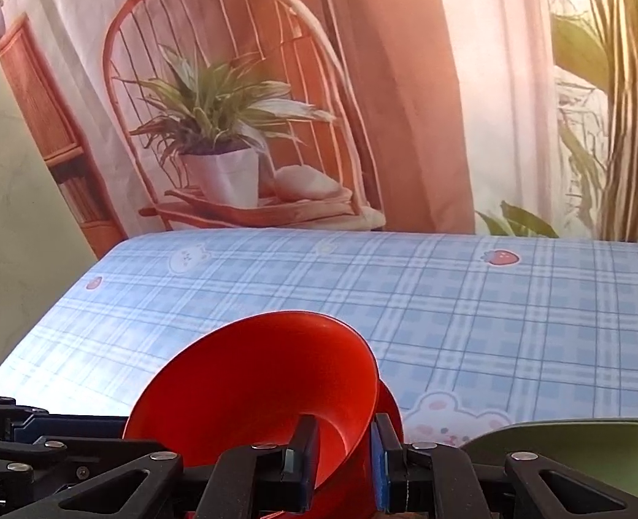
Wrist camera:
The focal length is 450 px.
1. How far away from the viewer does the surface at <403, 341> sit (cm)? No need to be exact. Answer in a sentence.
That's 31 centimeters.
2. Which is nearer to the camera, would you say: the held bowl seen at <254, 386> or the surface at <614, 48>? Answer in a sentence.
That would be the held bowl seen at <254, 386>.
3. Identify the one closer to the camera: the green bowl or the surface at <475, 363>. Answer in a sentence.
The green bowl is closer.
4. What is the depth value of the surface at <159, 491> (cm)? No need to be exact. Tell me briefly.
7 centimeters or so.
